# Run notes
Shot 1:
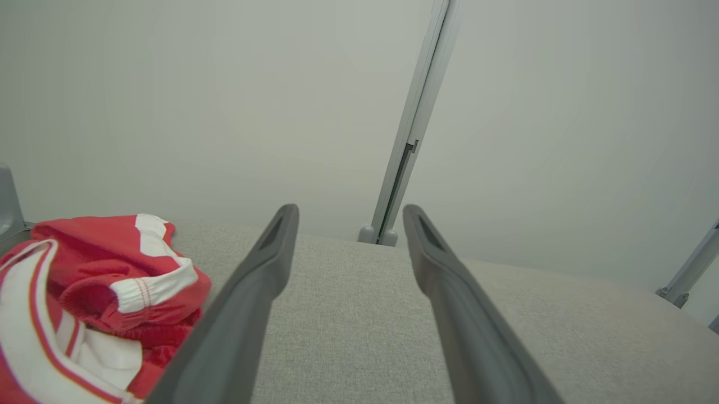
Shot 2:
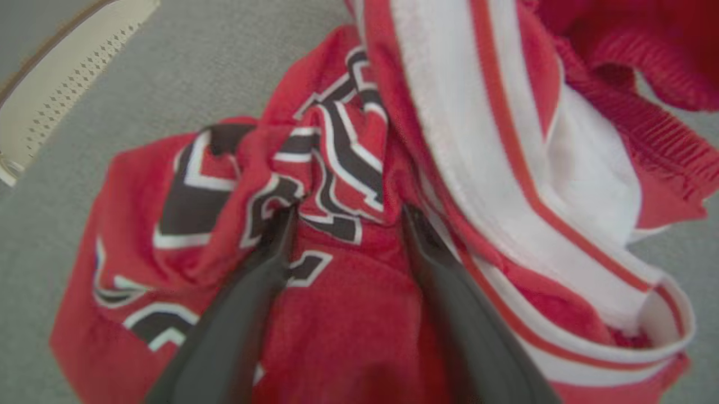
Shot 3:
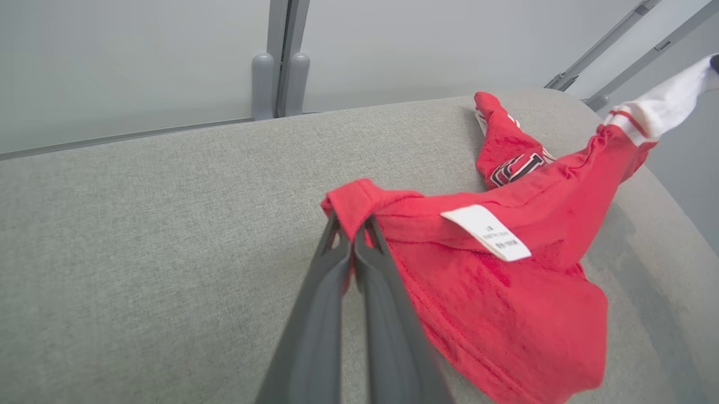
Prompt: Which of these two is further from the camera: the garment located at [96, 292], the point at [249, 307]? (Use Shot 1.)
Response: The garment located at [96, 292] is more distant.

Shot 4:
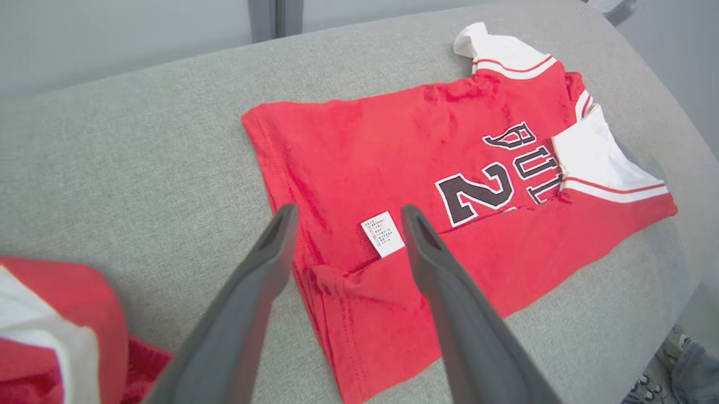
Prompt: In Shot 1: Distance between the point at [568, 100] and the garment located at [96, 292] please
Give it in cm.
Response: It's about 92.0 cm.

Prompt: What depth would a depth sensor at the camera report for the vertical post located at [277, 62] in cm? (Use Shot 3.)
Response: 53.0 cm.

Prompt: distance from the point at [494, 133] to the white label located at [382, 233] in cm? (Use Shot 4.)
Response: Close to 18.0 cm.

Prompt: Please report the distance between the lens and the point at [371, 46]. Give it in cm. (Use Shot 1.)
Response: It's about 61.3 cm away.

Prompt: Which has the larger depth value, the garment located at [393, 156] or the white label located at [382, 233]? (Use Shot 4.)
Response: The garment, by depth.

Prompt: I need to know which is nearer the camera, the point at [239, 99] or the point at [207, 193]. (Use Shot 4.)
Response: Going with the point at [207, 193].

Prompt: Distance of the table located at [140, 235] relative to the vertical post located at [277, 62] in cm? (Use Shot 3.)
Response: roughly 44.7 cm

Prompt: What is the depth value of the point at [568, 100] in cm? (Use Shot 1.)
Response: Looks like 67.7 cm.

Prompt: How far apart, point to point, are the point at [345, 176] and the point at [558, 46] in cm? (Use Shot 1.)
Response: approx 59.8 cm

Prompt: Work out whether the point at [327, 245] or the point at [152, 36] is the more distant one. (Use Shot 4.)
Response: That would be the point at [152, 36].

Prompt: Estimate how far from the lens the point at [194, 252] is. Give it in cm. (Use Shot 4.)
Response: It's 20.2 cm away.

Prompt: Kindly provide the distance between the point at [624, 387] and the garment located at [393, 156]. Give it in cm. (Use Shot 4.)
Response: Approximately 32.7 cm.

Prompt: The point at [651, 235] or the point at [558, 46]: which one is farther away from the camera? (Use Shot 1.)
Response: That's the point at [651, 235].

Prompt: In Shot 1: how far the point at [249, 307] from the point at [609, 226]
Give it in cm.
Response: Roughly 110.4 cm.

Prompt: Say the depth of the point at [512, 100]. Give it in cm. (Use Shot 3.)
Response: It's 46.1 cm away.

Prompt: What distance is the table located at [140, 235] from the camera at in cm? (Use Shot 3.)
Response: About 18.7 cm.

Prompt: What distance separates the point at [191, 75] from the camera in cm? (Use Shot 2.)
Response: 13.1 cm from the camera.

